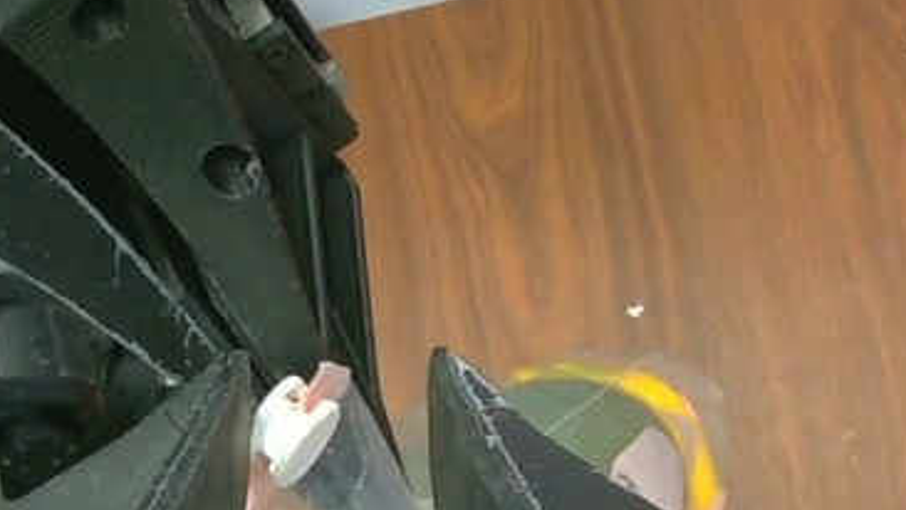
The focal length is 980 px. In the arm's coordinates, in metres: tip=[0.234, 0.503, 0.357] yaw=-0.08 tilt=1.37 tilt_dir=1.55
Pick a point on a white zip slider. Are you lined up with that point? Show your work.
White zip slider: at (295, 427)
Going straight down, the gripper lands at: (365, 404)
Error right in the picture ≈ -0.010 m
Error up in the picture ≈ -0.006 m
Picture right, in the arm's axes = (cos(yaw), sin(yaw)) = (cos(-0.08), sin(-0.08)) = (0.997, -0.080)
Picture up, in the arm's axes = (-sin(yaw), cos(yaw)) = (0.080, 0.997)
Move = error right × picture right + error up × picture up = -0.010 × (0.997, -0.080) + (-0.006) × (0.080, 0.997) = (-0.010, -0.005) m
Target = tip + move = (0.234, 0.503) + (-0.010, -0.005) = (0.224, 0.498) m
Length of the move = √((-0.010)² + (-0.005)²) = 0.011 m
Lined up (within 0.02 m)? 0.011 < 0.02, so yes
